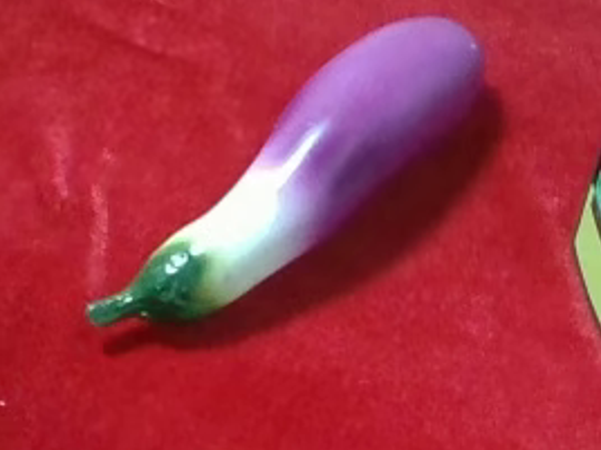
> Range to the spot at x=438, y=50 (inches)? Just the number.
20.7
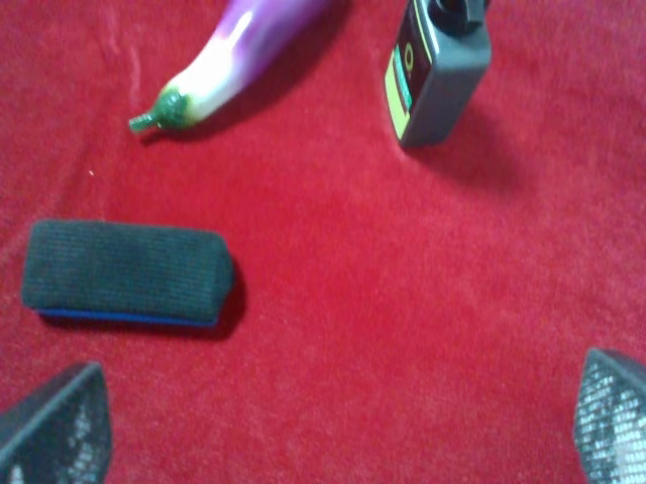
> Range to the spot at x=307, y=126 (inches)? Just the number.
17.2
